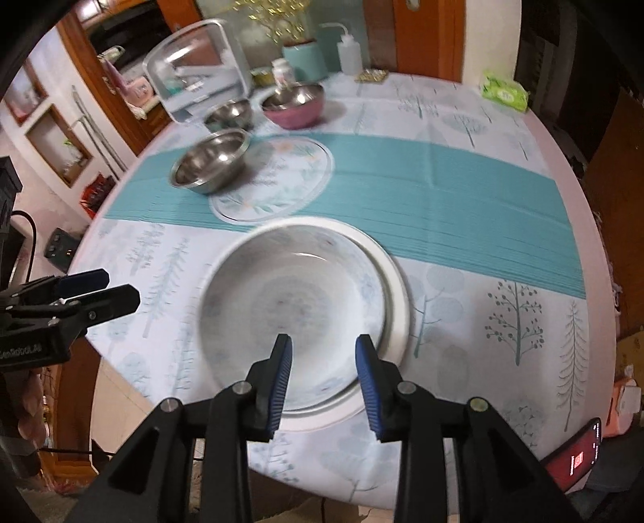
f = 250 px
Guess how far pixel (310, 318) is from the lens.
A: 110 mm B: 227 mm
B: 227 mm
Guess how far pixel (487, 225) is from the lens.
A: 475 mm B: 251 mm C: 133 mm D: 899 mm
B: 251 mm
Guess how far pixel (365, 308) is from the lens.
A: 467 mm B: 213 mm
B: 213 mm
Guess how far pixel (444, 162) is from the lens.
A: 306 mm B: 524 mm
A: 306 mm
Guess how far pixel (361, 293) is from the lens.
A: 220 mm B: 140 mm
A: 220 mm
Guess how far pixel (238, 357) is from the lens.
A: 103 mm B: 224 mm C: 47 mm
B: 224 mm
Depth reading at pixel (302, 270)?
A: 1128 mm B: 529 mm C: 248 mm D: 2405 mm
C: 248 mm
